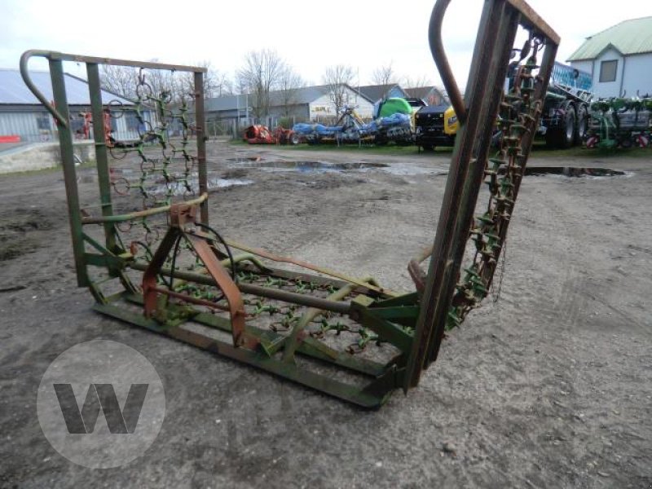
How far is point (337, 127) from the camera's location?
75.4 feet

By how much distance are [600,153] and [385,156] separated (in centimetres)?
670

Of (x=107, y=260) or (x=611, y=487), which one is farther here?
(x=107, y=260)

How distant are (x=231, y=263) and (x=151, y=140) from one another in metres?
1.80

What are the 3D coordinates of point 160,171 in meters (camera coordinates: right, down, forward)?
(-1.46, -0.65, 4.12)

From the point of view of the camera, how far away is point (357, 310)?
237 cm

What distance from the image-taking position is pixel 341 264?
462 centimetres

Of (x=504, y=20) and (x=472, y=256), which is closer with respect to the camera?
(x=504, y=20)

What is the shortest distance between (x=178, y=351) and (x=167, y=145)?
6.82ft

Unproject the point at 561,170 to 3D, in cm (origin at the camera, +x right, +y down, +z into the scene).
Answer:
(548, -171, 1084)

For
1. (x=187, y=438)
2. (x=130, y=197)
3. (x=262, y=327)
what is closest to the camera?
(x=187, y=438)

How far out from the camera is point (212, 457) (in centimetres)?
201

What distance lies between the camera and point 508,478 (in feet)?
6.14

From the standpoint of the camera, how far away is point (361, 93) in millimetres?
59500

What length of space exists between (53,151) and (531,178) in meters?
16.5

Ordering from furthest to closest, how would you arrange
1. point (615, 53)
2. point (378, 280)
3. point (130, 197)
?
1. point (615, 53)
2. point (130, 197)
3. point (378, 280)

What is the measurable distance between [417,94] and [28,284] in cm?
6639

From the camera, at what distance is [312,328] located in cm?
321

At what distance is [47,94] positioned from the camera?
29.0 metres

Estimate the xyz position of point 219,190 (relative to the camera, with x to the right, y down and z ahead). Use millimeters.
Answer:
(-2198, -1120, 9641)

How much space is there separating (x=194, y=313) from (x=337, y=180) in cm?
767

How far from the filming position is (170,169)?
13.9 m

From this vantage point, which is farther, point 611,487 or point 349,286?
point 349,286
